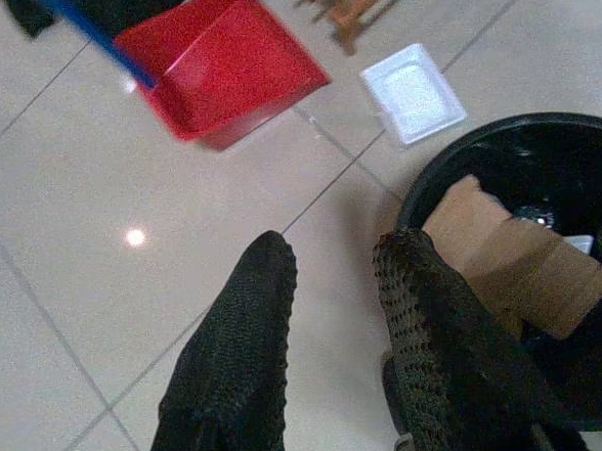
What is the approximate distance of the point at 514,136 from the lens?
0.416 meters

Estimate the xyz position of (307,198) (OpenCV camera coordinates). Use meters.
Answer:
(0.010, -0.041, 0.652)

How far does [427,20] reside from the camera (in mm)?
674

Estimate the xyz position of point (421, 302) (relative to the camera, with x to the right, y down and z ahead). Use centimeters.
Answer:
(2.1, 1.3, 7.2)

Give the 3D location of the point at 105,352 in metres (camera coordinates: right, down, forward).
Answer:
(-0.317, 0.207, 0.673)

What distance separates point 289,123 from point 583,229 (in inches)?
17.12

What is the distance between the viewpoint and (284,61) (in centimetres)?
71.1

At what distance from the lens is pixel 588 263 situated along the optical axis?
0.443 meters

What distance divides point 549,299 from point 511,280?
44mm

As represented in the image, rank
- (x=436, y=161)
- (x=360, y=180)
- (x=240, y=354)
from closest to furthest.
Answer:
(x=240, y=354) < (x=436, y=161) < (x=360, y=180)

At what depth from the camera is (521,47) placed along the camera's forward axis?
0.634 m

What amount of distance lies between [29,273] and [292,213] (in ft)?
1.648

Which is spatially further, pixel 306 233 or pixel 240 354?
pixel 306 233

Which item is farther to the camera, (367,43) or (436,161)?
(367,43)

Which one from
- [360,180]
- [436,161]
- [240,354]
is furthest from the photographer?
[360,180]

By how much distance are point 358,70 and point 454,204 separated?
33.1 centimetres

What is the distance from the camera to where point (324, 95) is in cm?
70.1

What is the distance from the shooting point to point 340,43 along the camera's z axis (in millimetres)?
702

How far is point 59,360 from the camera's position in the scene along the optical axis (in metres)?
0.704

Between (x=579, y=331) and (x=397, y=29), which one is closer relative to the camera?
(x=579, y=331)

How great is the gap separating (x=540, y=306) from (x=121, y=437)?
2.039 feet

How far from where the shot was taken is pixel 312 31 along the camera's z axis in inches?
28.38

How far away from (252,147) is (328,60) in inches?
7.83
